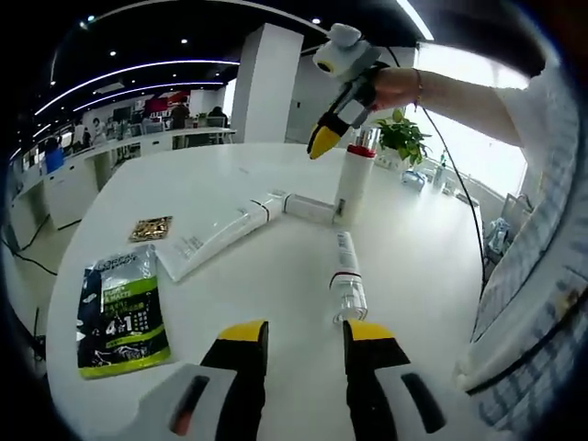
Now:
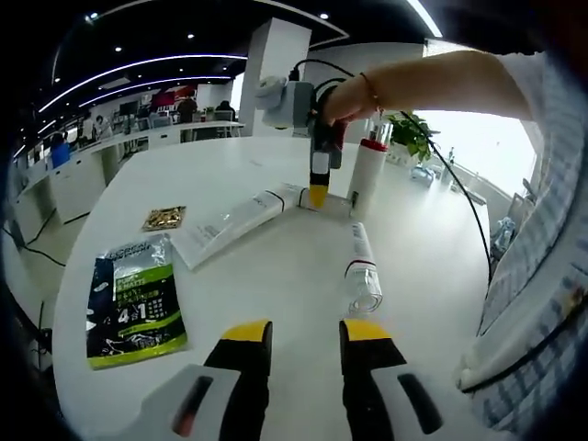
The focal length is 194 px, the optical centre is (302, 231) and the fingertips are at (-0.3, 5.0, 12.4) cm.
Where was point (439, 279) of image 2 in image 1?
[431, 285]
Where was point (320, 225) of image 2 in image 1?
[307, 232]
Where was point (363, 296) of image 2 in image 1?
[347, 309]
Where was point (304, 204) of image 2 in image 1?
[290, 211]
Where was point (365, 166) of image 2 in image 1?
[352, 173]
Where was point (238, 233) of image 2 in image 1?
[223, 244]
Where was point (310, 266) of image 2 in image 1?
[294, 277]
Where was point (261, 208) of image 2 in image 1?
[245, 218]
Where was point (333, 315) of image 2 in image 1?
[319, 327]
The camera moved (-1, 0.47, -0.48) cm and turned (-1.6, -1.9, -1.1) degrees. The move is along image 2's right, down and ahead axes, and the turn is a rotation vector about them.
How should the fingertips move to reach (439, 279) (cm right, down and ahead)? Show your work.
Match in image 1: (431, 285)
Lens distortion: too large to triangulate
Estimated depth ≈ 21.0 cm
Right of the camera ≈ 18.6 cm
Down from the camera ≈ 6.6 cm
From the fingertips = (right, down, depth) − fingertips = (18.6, 6.6, 21.0) − (-0.3, 5.0, 12.4) = (18.9, 1.6, 8.6) cm
Is that point where the fingertips would close? no
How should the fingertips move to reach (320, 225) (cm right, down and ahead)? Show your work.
Match in image 1: (307, 232)
Lens distortion: small
With the camera's turn undone = (307, 232) rotated by (1.6, 1.9, 1.1) degrees = (313, 227)
Disparity in x = 313 − 320 = -7 px, too small to triangulate
Estimated depth ≈ 27.8 cm
Right of the camera = (x − centre x) × depth ÷ focal length = (320 − 302) × 27.8 ÷ 194 = 2.6 cm
Down from the camera = (y − centre y) × depth ÷ focal length = (225 − 231) × 27.8 ÷ 194 = -0.9 cm
From the fingertips = (right, down, depth) − fingertips = (2.6, -0.9, 27.8) − (-0.3, 5.0, 12.4) = (2.9, -5.9, 15.4) cm
Is that point where the fingertips would close? no
